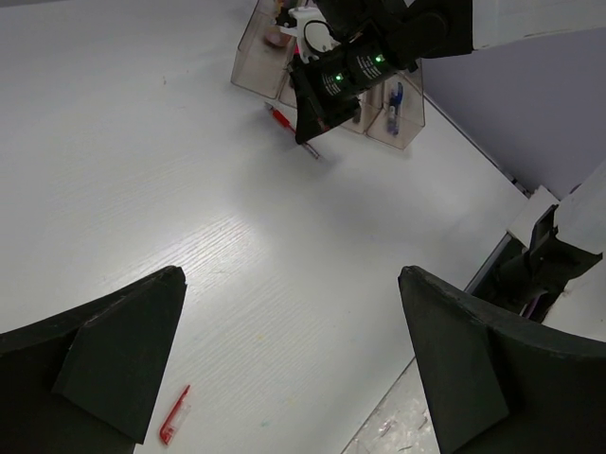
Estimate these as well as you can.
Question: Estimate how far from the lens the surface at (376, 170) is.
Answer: about 59.2 centimetres

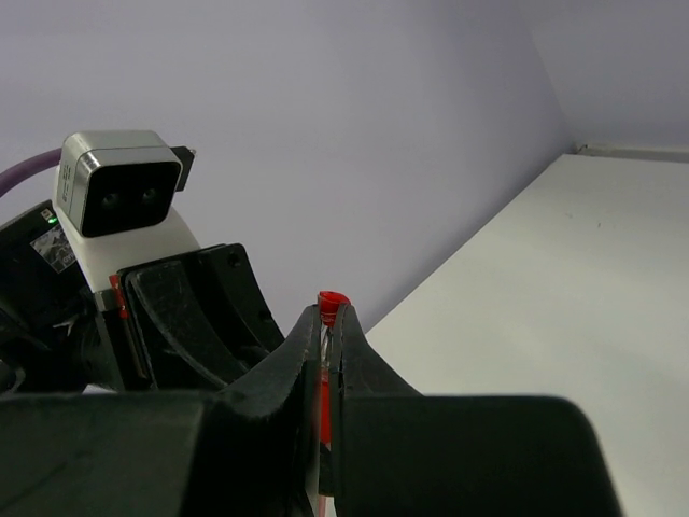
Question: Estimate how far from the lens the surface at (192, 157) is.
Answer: about 19.9 centimetres

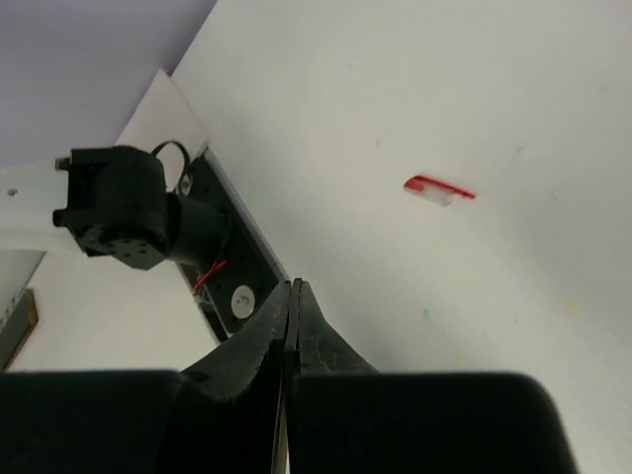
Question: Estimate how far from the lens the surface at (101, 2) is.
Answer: about 51.4 centimetres

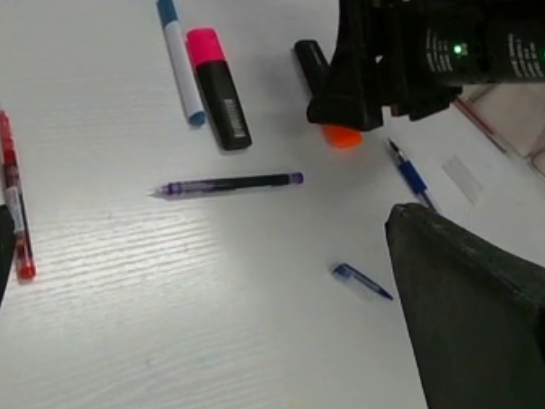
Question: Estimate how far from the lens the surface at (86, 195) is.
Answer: about 41.4 centimetres

